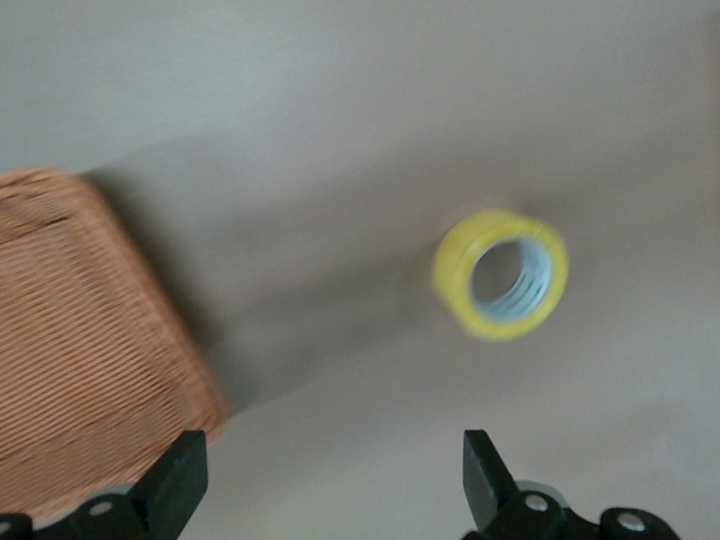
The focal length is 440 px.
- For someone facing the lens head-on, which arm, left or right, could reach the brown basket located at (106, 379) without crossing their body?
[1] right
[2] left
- [1] right
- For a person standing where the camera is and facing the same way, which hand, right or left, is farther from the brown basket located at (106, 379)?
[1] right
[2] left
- [1] right
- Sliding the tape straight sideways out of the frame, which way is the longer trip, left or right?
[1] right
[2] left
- [2] left
